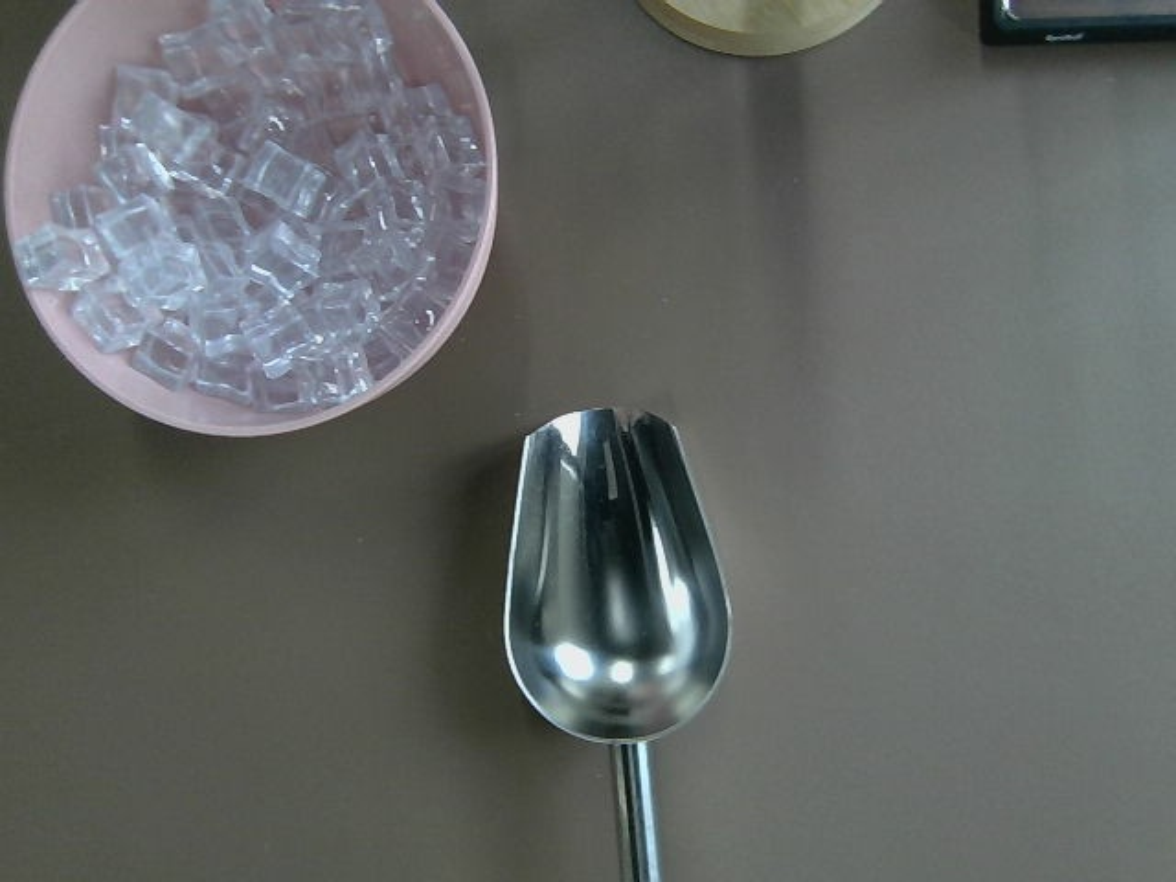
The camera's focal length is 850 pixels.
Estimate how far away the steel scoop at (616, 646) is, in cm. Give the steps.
Physical size ≈ 16.5 cm
Edges: (616, 410), (616, 791)
Size in the image = 791 - 410 = 381 px
Distance from the camera = focal length · physical size / size in the image = 850 · 16.5 / 381 = 36.8 cm
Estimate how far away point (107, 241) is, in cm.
34.6
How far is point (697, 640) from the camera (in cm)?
36.7
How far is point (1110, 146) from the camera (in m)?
0.384
